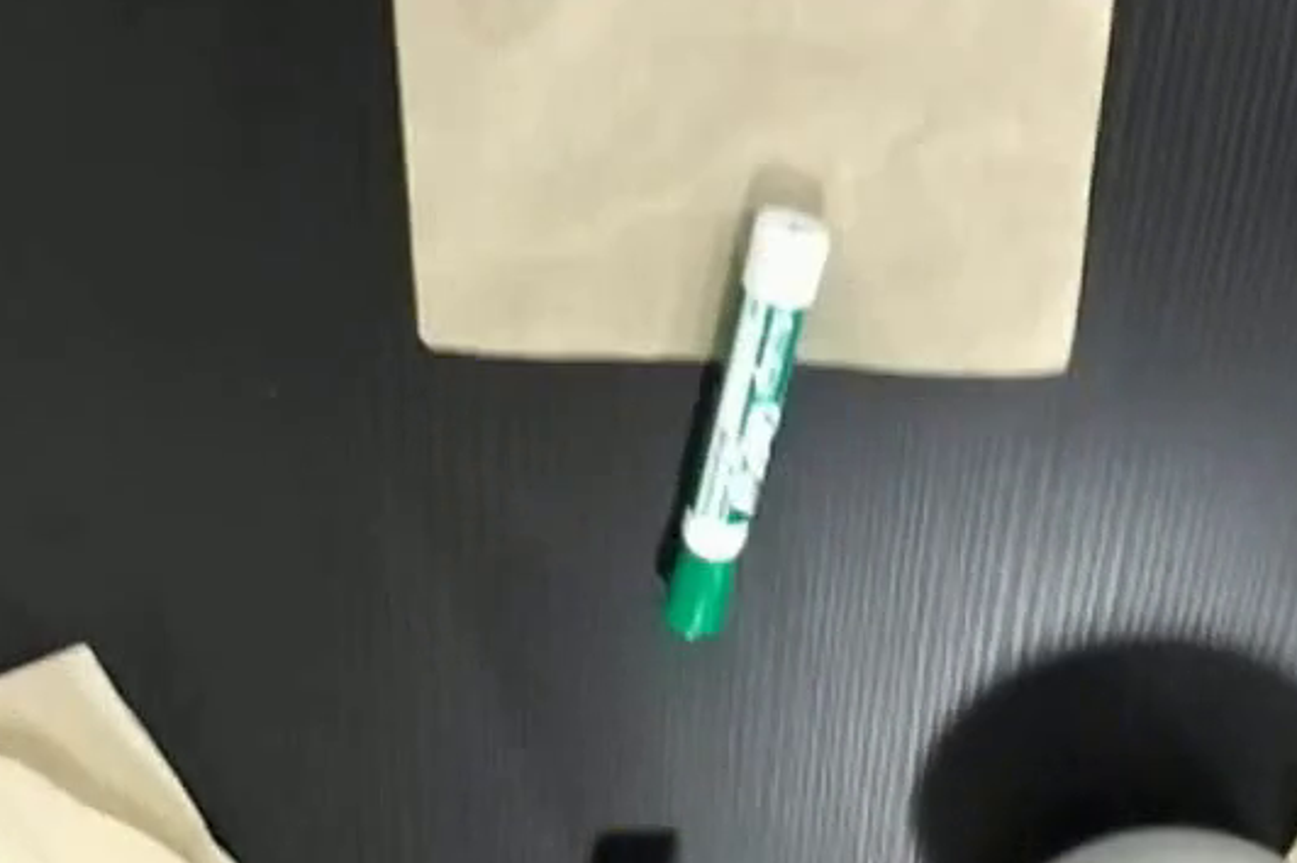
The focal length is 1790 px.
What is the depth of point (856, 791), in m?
0.536
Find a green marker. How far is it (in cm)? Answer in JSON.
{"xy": [791, 235], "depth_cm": 42.9}
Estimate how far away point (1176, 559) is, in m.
0.493
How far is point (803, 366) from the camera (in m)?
0.464
